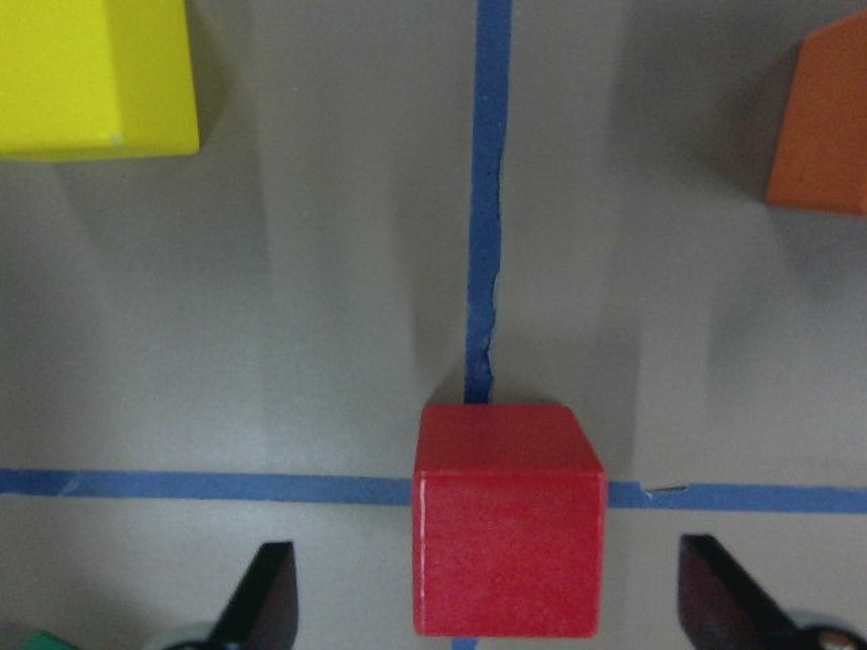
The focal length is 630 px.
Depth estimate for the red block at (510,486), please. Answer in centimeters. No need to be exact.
16 centimeters

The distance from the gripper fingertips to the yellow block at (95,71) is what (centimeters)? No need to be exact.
14 centimeters

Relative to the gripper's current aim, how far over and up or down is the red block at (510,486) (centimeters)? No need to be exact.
1 centimeter right, 2 centimeters up

